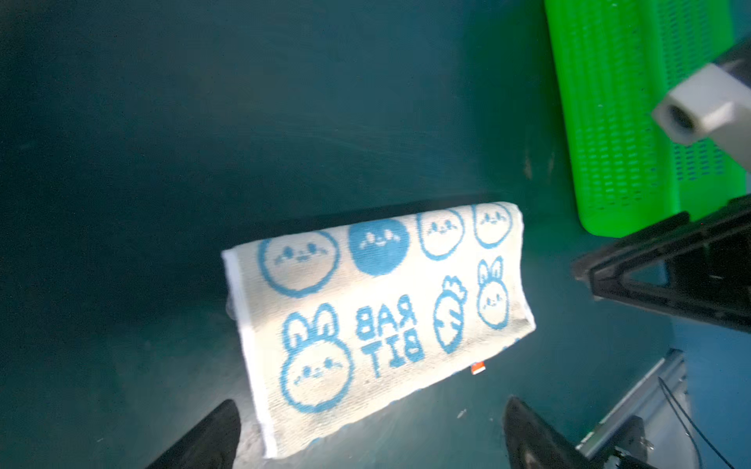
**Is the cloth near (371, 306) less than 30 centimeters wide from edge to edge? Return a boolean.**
true

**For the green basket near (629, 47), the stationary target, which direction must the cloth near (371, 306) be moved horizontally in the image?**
right

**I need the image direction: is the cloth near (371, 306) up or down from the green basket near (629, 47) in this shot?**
down

